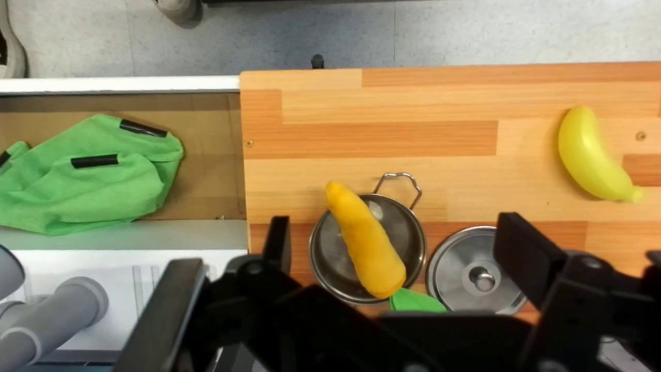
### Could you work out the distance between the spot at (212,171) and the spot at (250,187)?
122 millimetres

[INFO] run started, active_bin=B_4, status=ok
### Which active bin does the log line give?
The log line gives the active bin as B_4.

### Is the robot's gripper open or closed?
It is open.

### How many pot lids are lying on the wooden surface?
One.

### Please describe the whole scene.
A dark gripper is above a wooden surface that holds a metal pot with a long orange-yellow item in it, a round metal lid and a curved yellow item that looks like a banana. To the left is an open drawer with a green cloth that has black strips on it. A grey floor and parts of shoes show at the top.

